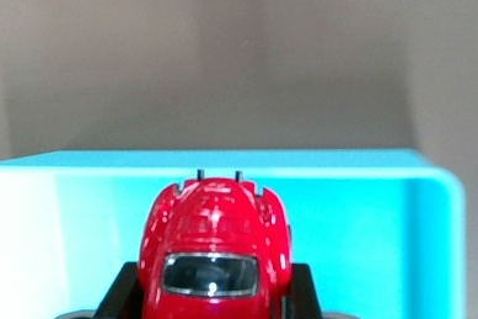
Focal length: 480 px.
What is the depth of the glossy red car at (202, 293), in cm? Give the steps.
Real span ≈ 4.1 cm
Edges: (144, 293), (288, 293)
Apparent span = 288 − 144 = 144 px
Depth = focal length × real span / apparent span = 480 × 4.1 / 144 = 13.7 cm
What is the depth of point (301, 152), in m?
0.30
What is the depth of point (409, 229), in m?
0.30
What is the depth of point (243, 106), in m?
0.32
